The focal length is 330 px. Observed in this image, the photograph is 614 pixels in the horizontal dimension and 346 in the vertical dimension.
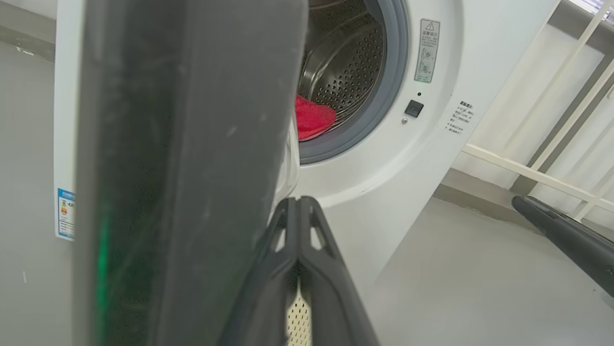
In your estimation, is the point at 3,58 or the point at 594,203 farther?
the point at 594,203

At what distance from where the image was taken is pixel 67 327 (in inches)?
18.89

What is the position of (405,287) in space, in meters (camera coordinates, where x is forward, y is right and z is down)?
(0.907, 0.271, 0.317)

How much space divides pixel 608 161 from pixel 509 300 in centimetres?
88.7

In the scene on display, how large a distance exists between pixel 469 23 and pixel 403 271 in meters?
0.724

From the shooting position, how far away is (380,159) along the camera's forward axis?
0.531 m

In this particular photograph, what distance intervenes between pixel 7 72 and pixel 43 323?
2.547ft

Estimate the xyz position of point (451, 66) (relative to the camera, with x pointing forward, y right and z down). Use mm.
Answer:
(452, 198, -147)

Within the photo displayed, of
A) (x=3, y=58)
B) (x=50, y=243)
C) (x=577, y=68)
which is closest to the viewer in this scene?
(x=50, y=243)

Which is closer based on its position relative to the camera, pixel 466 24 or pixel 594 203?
pixel 466 24

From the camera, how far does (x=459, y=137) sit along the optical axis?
1.607ft

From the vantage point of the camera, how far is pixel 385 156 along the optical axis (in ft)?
1.729

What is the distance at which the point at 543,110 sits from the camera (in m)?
1.359

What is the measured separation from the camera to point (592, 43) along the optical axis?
1221mm

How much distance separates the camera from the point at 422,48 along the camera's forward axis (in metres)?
0.445

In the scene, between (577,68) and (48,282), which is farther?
(577,68)

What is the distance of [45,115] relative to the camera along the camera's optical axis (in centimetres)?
80.2

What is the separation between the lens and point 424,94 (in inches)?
18.79

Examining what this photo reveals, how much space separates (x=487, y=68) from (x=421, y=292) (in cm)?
67.8

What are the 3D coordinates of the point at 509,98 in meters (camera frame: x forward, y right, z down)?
(1.338, 0.830, -0.307)

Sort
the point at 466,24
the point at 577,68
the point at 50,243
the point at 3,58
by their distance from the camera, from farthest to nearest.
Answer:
the point at 577,68, the point at 3,58, the point at 50,243, the point at 466,24

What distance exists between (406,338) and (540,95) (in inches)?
45.38

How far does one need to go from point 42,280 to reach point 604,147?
6.358 ft
